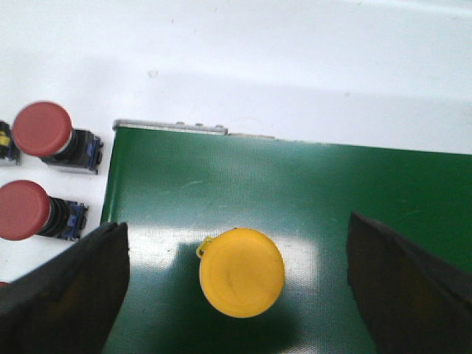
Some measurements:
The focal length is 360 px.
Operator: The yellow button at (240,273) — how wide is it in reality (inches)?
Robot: I'd say 1.4in.
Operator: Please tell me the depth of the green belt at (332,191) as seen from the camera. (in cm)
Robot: Maybe 24.1cm.
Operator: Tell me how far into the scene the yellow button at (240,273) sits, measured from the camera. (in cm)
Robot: Maybe 14.2cm.
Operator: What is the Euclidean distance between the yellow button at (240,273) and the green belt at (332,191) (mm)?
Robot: 119mm
